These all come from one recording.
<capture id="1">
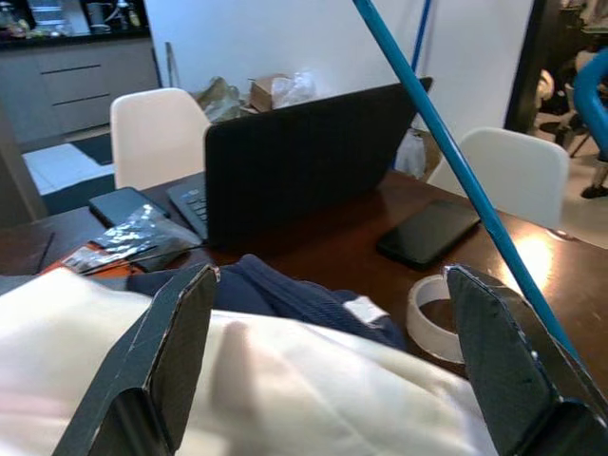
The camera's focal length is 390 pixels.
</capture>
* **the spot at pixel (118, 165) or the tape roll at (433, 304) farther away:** spot at pixel (118, 165)
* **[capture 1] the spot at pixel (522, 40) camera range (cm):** 106.6
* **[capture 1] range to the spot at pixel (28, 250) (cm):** 47.0
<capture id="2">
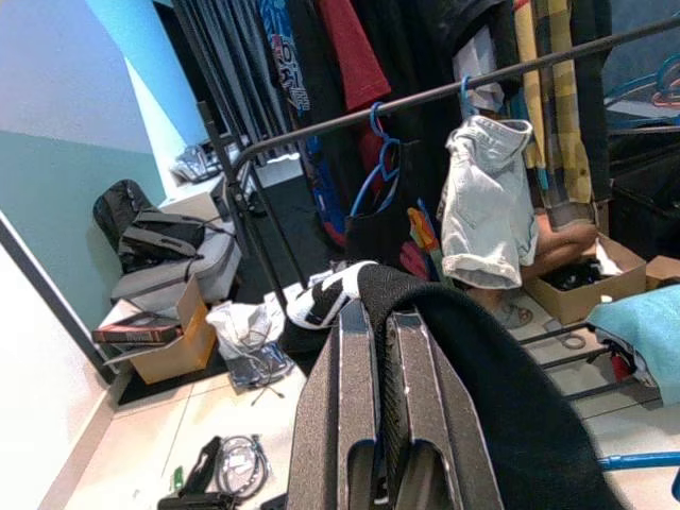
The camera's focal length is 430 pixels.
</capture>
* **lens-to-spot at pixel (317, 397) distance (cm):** 7.4
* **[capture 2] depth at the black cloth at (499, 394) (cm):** 10.2
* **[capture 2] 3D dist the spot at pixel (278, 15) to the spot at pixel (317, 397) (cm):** 86.4
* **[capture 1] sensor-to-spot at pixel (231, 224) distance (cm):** 44.6
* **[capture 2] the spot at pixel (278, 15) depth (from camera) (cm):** 79.2
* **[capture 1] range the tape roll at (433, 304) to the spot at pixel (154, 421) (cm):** 34.5
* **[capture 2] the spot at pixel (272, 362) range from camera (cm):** 152.6
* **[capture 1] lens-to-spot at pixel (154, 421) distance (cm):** 7.0
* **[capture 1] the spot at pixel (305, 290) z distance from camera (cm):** 18.6
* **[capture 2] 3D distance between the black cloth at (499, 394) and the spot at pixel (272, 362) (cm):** 149.3
